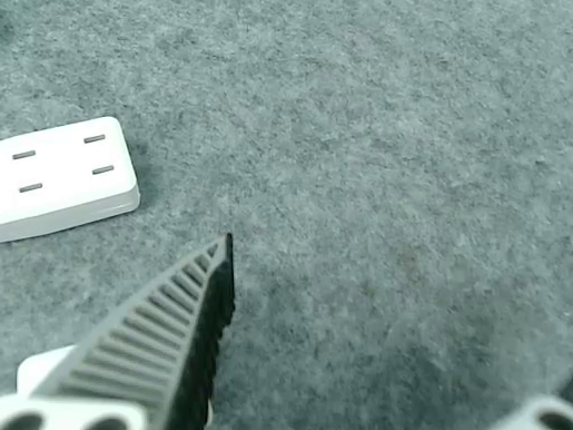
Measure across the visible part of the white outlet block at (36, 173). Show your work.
True size ≈ 3.3 cm
Opposite edges: (26, 134), (51, 233)
Size in pixels = sqrt((51 - 26)^2 + (233 - 134)^2) = 102 px
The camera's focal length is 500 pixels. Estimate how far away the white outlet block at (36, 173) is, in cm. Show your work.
Distance from the camera = focal length * true size / size in pixels = 500 * 3.3 / 102 = 16.2 cm
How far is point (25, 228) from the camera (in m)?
0.163
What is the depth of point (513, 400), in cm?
18.7
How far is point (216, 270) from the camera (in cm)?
10.7
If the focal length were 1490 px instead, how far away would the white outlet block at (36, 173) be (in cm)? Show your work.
Distance from the camera = focal length * true size / size in pixels = 1490 * 3.3 / 102 = 48.2 cm
